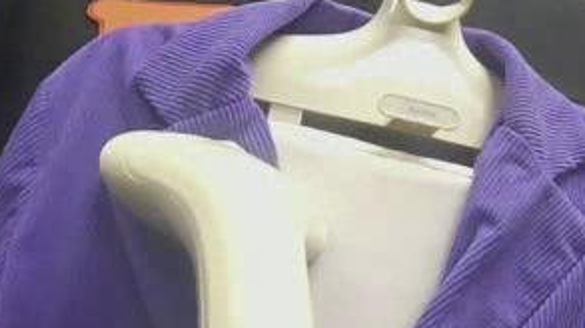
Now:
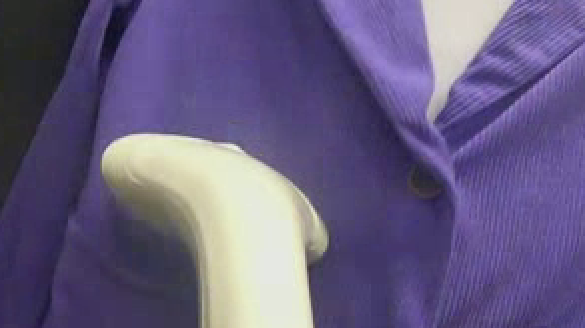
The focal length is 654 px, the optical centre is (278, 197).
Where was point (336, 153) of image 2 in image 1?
out of view
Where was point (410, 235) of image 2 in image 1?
out of view
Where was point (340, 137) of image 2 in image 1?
out of view
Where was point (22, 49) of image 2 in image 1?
out of view
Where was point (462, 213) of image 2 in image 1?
out of view
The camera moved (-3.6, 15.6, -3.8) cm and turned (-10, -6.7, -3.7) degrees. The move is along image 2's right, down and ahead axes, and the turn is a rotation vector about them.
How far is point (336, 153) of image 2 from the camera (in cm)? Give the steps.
Match in image 1: out of view, so can't triangulate
Depth by eye ≈ 35.0 cm
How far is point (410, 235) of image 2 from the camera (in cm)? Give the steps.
Match in image 1: out of view, so can't triangulate
Depth by eye ≈ 33.9 cm
